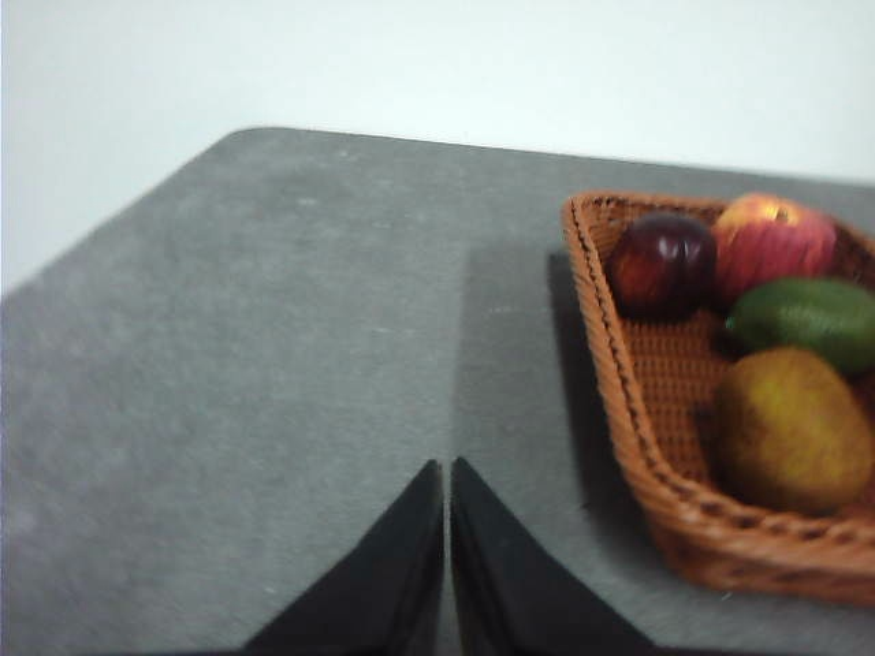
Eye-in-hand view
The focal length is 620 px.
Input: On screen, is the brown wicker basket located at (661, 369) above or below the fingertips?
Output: In the picture, the brown wicker basket located at (661, 369) is above the fingertips.
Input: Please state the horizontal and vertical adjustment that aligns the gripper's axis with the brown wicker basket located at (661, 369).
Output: The sideways and vertical offset from the gripper's axis to the brown wicker basket located at (661, 369) is 11.7 cm to the right and 7.1 cm down.
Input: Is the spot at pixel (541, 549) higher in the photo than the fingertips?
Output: No.
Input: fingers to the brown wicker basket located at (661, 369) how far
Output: From the fingertips, the distance to the brown wicker basket comes to 25.0 cm.
